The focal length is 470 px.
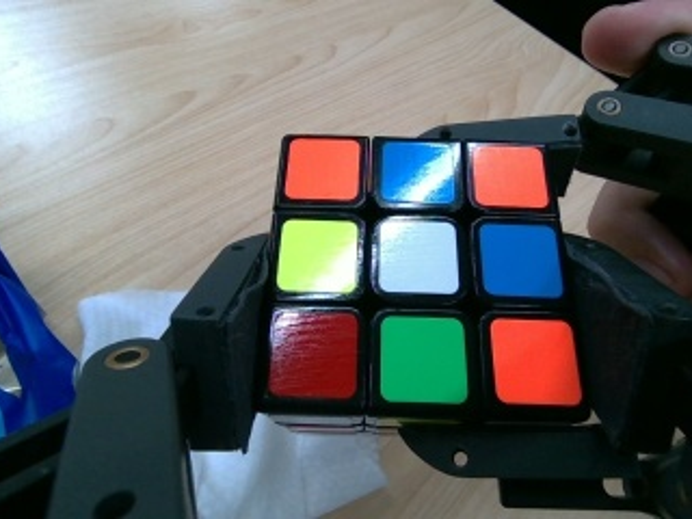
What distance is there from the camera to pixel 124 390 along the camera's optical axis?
62mm

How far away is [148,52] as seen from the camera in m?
0.288

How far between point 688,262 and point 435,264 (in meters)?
0.077

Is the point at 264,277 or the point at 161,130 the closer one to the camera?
the point at 264,277

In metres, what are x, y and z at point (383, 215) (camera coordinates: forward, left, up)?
(0.086, -0.007, 0.008)

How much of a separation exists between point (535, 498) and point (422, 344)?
0.038 meters

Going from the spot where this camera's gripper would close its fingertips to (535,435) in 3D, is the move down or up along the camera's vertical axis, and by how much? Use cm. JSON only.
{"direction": "down", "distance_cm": 2.1}

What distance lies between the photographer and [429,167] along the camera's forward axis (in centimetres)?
8.9

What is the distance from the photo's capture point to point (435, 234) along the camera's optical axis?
83mm

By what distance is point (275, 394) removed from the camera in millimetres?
75

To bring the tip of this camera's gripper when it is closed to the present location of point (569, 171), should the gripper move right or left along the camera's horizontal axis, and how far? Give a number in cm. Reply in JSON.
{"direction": "right", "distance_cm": 3.9}

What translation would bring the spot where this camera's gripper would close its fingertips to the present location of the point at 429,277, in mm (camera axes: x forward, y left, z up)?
(-32, 0, 3)

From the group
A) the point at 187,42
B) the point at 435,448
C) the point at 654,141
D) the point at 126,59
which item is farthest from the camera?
the point at 187,42

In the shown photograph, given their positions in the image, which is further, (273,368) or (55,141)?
(55,141)

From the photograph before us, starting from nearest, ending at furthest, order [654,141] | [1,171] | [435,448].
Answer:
[435,448]
[654,141]
[1,171]

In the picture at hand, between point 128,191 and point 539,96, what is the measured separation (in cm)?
31.1

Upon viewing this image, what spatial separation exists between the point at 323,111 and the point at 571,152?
21.3cm

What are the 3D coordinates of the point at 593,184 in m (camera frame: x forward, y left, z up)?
(0.315, -0.170, 0.051)

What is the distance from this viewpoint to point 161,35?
0.300 metres

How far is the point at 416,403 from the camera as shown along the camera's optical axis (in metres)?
0.073

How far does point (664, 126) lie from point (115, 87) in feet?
0.879

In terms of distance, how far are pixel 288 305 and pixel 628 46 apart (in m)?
0.099

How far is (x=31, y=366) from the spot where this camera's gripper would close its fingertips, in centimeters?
11.9

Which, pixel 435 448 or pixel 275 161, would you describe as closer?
pixel 435 448

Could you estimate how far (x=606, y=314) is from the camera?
70 millimetres

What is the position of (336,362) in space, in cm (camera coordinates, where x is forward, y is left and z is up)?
(7.6, 0.2, -1.7)

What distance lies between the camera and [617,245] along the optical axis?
0.405 ft
